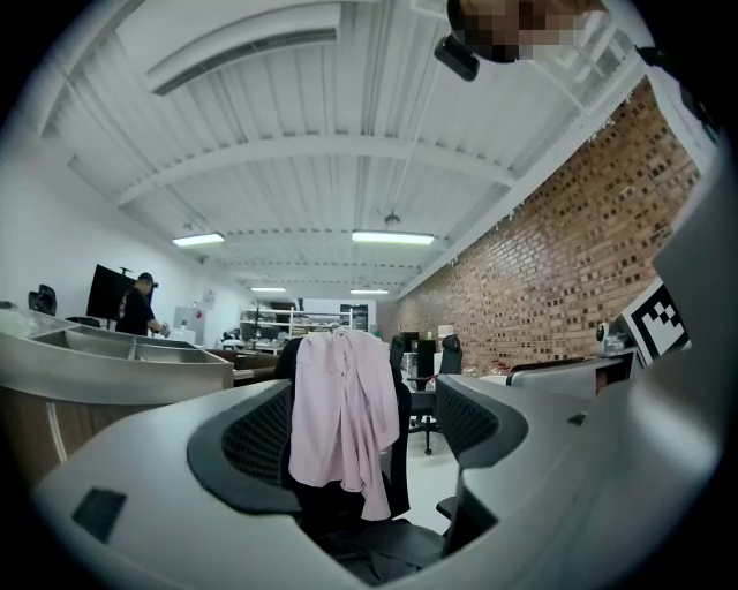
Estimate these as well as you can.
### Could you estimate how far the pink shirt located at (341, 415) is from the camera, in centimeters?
Somewhere near 38.5 centimeters.

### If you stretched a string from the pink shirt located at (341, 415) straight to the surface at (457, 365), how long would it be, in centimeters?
~154.7 centimeters

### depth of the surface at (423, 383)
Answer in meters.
Somewhere near 2.087 meters.

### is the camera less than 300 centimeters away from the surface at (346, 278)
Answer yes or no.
No.

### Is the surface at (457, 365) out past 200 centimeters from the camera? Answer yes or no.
No.

